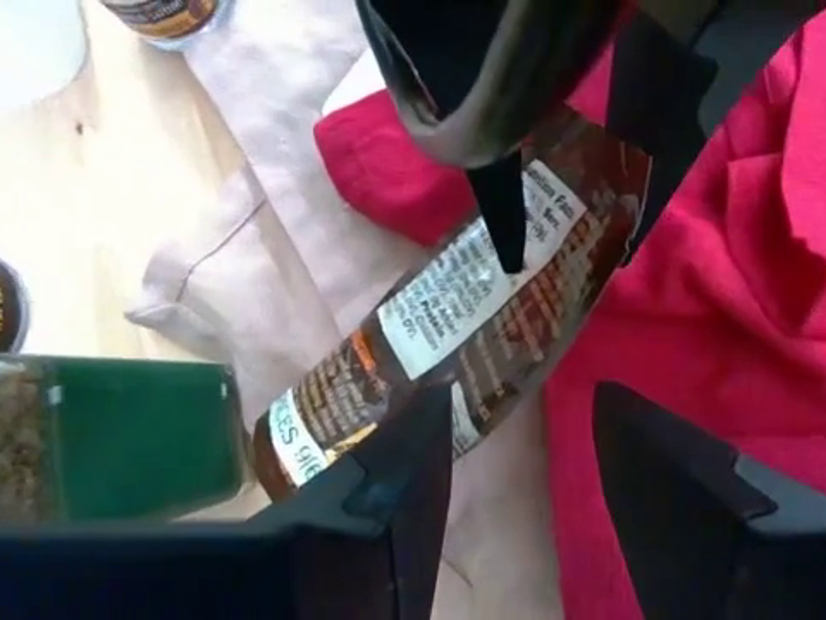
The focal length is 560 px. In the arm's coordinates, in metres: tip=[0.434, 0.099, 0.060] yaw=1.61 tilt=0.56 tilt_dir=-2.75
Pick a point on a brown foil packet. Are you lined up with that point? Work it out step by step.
Brown foil packet: pixel (470, 328)
Spot straight below the gripper: (553, 404)
Error right in the picture ≈ -0.015 m
Error up in the picture ≈ 0.018 m
Picture right, in the arm's axes = (cos(yaw), sin(yaw)) = (cos(1.61), sin(1.61)) = (-0.039, 0.999)
Picture up, in the arm's axes = (-sin(yaw), cos(yaw)) = (-0.999, -0.039)
Move = error right · picture right + error up · picture up = -0.015 · (-0.039, 0.999) + 0.018 · (-0.999, -0.039) = (-0.017, -0.016) m
Goal = tip + move = (0.434, 0.099) + (-0.017, -0.016) = (0.417, 0.083) m
Length of the move = √((-0.017)² + (-0.016)²) = 0.023 m
Lined up (within 0.02 m)? 0.023 ≥ 0.02, so no
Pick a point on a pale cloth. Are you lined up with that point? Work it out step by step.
Pale cloth: pixel (267, 281)
Spot straight below the gripper: (553, 404)
Error right in the picture ≈ -0.093 m
Error up in the picture ≈ 0.039 m
Picture right, in the arm's axes = (cos(yaw), sin(yaw)) = (cos(1.61), sin(1.61)) = (-0.039, 0.999)
Picture up, in the arm's axes = (-sin(yaw), cos(yaw)) = (-0.999, -0.039)
Move = error right · picture right + error up · picture up = -0.093 · (-0.039, 0.999) + 0.039 · (-0.999, -0.039) = (-0.035, -0.094) m
Goal = tip + move = (0.434, 0.099) + (-0.035, -0.094) = (0.399, 0.005) m
Length of the move = √((-0.035)² + (-0.094)²) = 0.100 m
Lined up (within 0.02 m)? 0.100 ≥ 0.02, so no
